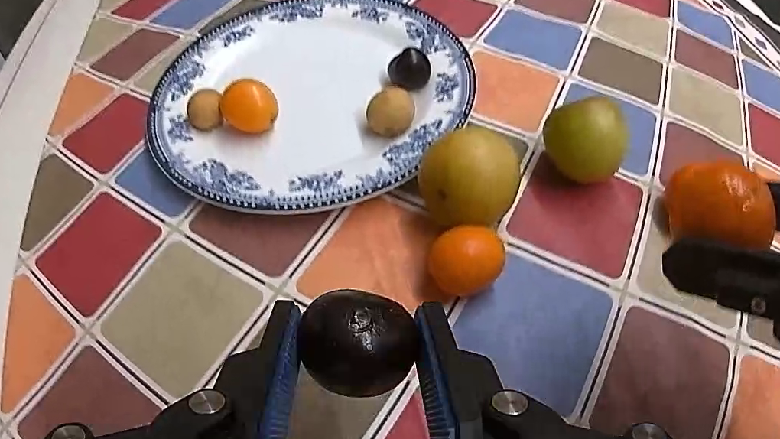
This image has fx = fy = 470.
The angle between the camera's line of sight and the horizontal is 55 deg.
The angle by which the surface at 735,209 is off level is 21 deg.
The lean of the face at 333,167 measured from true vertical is 73 deg.
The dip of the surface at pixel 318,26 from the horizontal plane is 10 deg.
